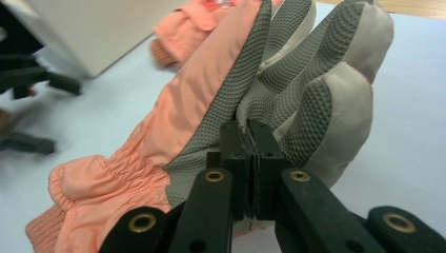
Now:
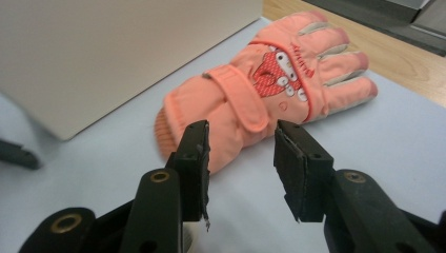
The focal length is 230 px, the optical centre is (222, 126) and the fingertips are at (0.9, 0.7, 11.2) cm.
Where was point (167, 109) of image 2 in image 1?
[155, 30]
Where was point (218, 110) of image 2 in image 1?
[184, 24]
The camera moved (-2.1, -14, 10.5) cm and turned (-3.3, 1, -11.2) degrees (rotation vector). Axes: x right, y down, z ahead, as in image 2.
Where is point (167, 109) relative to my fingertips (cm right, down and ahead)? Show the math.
In image 1: (155, 30)
Lens distortion: small
Without the rotation = (155, 30) rotated by (3.3, -1, 11.2) degrees = (171, 2)
Parallax in y = 2 − 109 = -107 px
Pixels from centre = 2 − 126 = -124 px
Depth = (focal length × move down − pixels from centre × move ahead) / parallax = (230 × (-14) − (-124) × 10.5) / (-107) = (-3220 − (-1302)) / (-107) = -1918 / (-107) = 17.9 cm
Right of the camera = (x − centre x) × depth / focal length = (167 − 222) × 17.9 / 230 = -4.3 cm
Down from the camera = (y − centre y) × depth / focal length = (109 − 126) × 17.9 / 230 = -1.3 cm
From the fingertips = (right, down, depth) − fingertips = (-4.3, -1.3, 17.9) − (0.9, 0.7, 11.2) = (-5.2, -2.0, 6.7) cm
Would the fingertips close on that exact spot? no
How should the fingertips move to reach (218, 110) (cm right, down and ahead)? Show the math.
In image 1: (184, 24)
Lens distortion: small
Without the rotation = (184, 24) rotated by (3.3, -1, 11.2) degrees = (201, 1)
Parallax in y = 1 − 110 = -109 px
Pixels from centre = 1 − 126 = -125 px
Depth = (focal length × move down − pixels from centre × move ahead) / parallax = (230 × (-14) − (-125) × 10.5) / (-109) = (-3220 − (-1312.5)) / (-109) = -1907.5 / (-109) = 17.5 cm
Right of the camera = (x − centre x) × depth / focal length = (218 − 222) × 17.5 / 230 = -0.3 cm
Down from the camera = (y − centre y) × depth / focal length = (110 − 126) × 17.5 / 230 = -1.2 cm
From the fingertips = (right, down, depth) − fingertips = (-0.3, -1.2, 17.5) − (0.9, 0.7, 11.2) = (-1.2, -1.9, 6.3) cm
Would the fingertips close on that exact spot? no
